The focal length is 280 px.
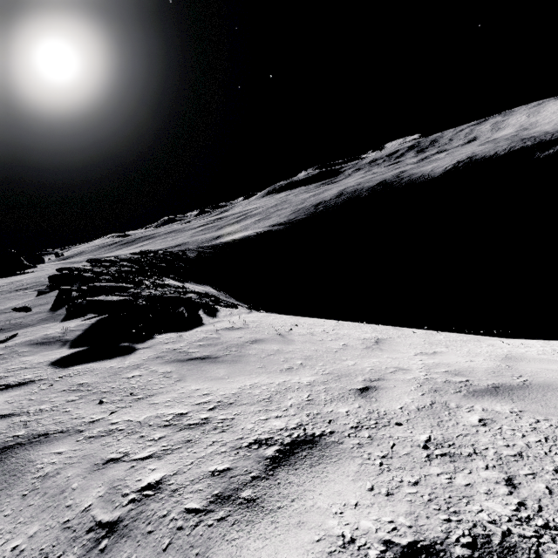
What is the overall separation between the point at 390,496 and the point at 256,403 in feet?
5.55

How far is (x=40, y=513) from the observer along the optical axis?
1564 millimetres

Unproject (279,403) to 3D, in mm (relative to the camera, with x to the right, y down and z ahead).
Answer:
(5, 1284, 2883)

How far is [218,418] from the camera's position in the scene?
2574 millimetres

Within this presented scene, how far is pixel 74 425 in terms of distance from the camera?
2559 millimetres

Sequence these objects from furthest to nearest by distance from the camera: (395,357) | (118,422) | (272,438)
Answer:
1. (395,357)
2. (118,422)
3. (272,438)

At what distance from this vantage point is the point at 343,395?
303 centimetres

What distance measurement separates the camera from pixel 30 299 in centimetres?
1170

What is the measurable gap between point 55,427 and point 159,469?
148 centimetres

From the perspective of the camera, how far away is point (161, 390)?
140 inches

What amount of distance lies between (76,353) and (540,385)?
720 cm

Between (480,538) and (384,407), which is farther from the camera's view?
(384,407)

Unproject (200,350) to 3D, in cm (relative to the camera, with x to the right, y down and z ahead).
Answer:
(-145, 132, 517)

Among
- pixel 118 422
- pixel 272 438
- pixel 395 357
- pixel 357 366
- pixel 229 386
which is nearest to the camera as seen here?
pixel 272 438

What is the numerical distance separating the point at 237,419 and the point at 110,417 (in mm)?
1299

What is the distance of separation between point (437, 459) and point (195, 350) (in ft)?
14.0

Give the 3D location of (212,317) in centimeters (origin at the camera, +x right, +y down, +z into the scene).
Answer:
(-195, 114, 817)

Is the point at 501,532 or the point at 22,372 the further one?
the point at 22,372

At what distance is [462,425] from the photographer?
86.4 inches

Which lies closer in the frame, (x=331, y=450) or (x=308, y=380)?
(x=331, y=450)

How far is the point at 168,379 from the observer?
3924mm

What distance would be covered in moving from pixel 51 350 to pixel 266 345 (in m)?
4.65

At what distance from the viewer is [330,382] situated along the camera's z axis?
11.6ft
